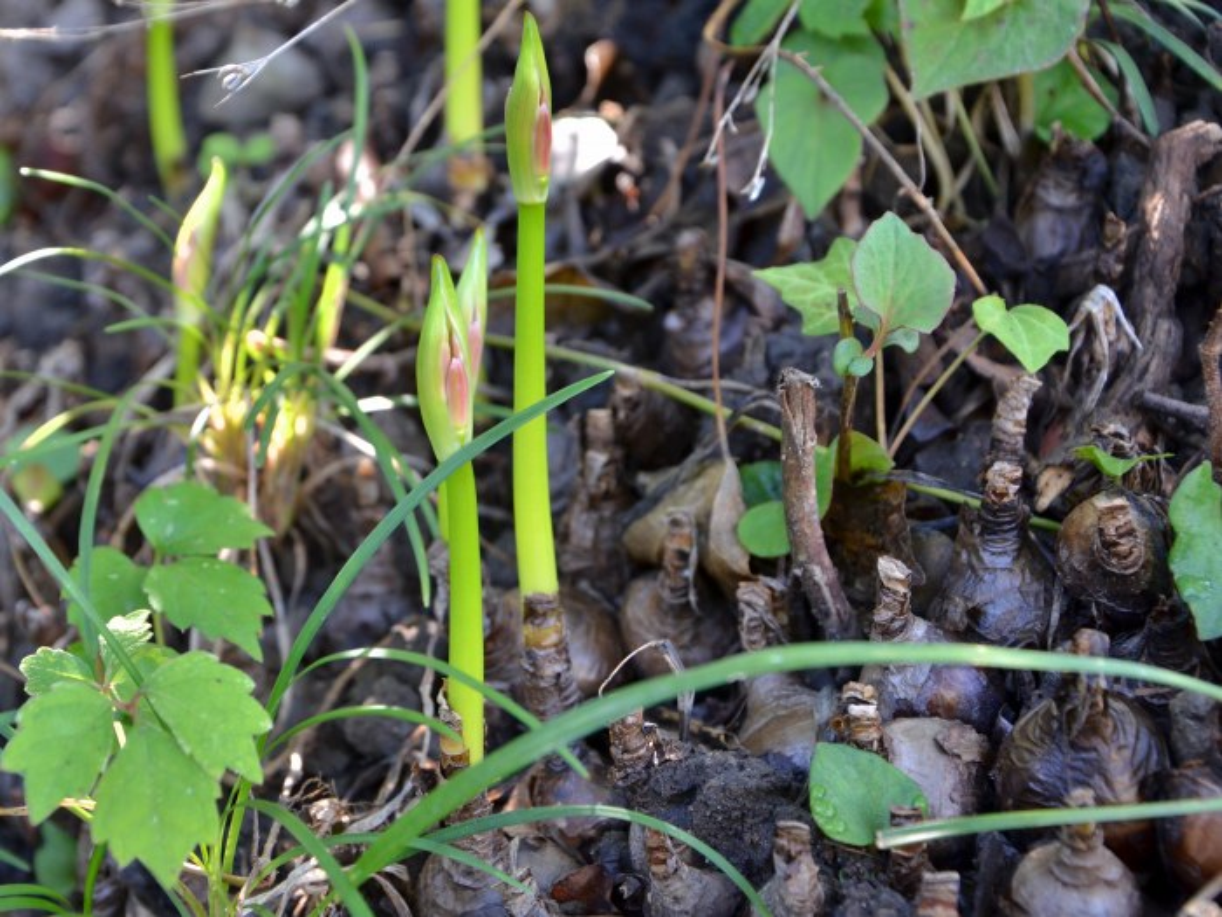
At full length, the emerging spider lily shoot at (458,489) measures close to four inches.
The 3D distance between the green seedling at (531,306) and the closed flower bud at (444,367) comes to one inch.
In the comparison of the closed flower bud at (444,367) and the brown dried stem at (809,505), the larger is the brown dried stem.
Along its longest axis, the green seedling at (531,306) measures five inches.
